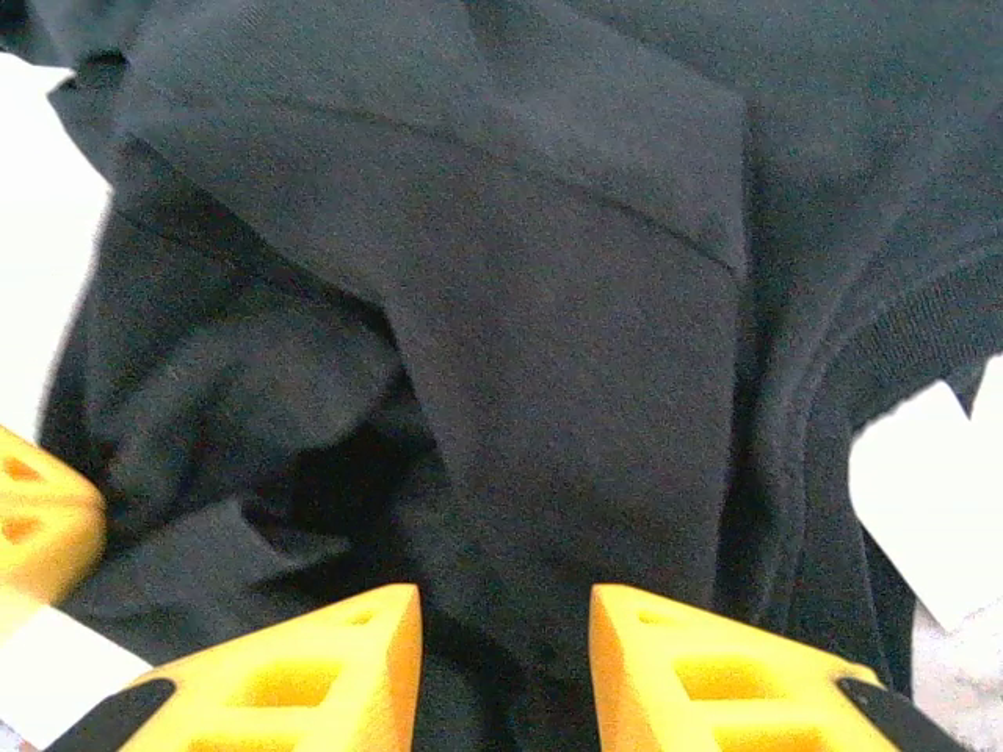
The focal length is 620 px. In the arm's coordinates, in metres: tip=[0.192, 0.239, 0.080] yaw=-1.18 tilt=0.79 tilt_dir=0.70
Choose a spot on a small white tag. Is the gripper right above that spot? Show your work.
Small white tag: pixel (925, 462)
Spot straight below the gripper: (548, 605)
Gap right in the image ≈ 0.080 m
Gap up in the image ≈ 0.030 m
Image right, in the arm's axes = (cos(yaw), sin(yaw)) = (cos(-1.18), sin(-1.18)) = (0.381, -0.925)
Image up, in the arm's axes = (-sin(yaw), cos(yaw)) = (0.925, 0.381)
Move = gap right * image right + gap up * image up = 0.080 * (0.381, -0.925) + 0.030 * (0.925, 0.381) = (0.058, -0.063) m
Target = tip + move = (0.192, 0.239) + (0.058, -0.063) = (0.250, 0.176) m
Distance to move = sqrt(0.058^2 + (-0.063)^2) = 0.086 m
Lined up (within 0.02 m)? 0.086 >= 0.02, so no
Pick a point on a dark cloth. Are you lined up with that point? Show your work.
Dark cloth: pixel (503, 306)
Spot straight below the gripper: (548, 605)
Gap right in the image ≈ -0.001 m
Gap up in the image ≈ 0.051 m
Image right, in the arm's axes = (cos(yaw), sin(yaw)) = (cos(-1.18), sin(-1.18)) = (0.381, -0.925)
Image up, in the arm's axes = (-sin(yaw), cos(yaw)) = (0.925, 0.381)
Move = gap right * image right + gap up * image up = -0.001 * (0.381, -0.925) + 0.051 * (0.925, 0.381) = (0.047, 0.020) m
Target = tip + move = (0.192, 0.239) + (0.047, 0.020) = (0.239, 0.259) m
Distance to move = sqrt(0.047^2 + 0.020^2) = 0.051 m
Lined up (within 0.02 m)? 0.051 >= 0.02, so no
